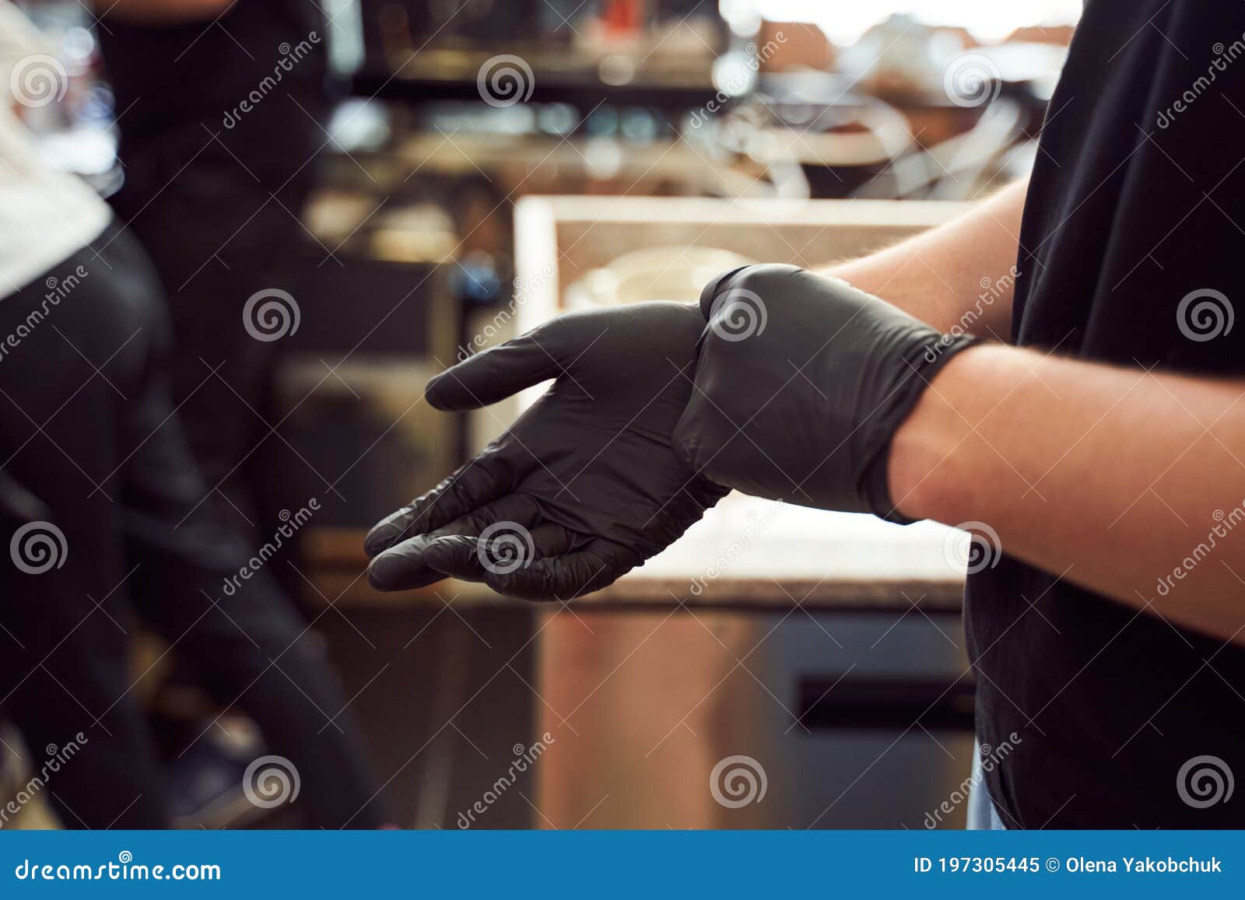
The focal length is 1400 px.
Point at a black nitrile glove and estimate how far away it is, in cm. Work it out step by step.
Pixel: (560, 462)
Opposite edges: (381, 589), (703, 323)
Span in pixels = sqrt((703 - 381)**2 + (589 - 323)**2) = 418 px
Physical span ~ 16.0 cm
Distance = focal length * physical span / span in pixels = 1400 * 16.0 / 418 = 53.6 cm
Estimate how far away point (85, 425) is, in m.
0.758
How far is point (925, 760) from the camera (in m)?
0.697
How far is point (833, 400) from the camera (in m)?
0.472
